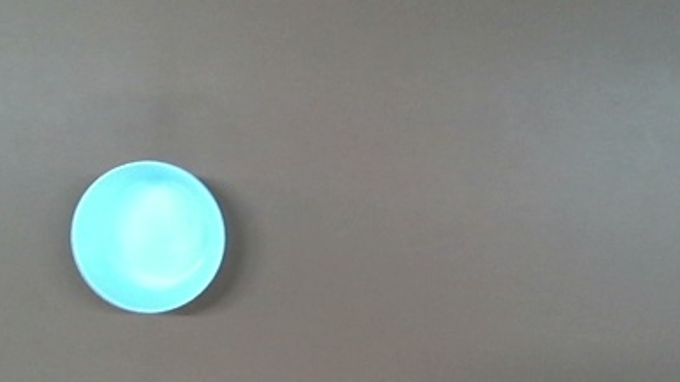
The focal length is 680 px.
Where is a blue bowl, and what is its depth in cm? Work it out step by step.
Pixel: (148, 227)
Edges: (71, 236), (224, 236)
Size in the image = 224 − 71 = 153 px
Real size ≈ 12.2 cm
Distance from the camera = focal length × real size / size in the image = 680 × 12.2 / 153 = 54.2 cm
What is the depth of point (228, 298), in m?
0.585
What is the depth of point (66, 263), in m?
0.582
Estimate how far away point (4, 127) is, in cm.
57.2
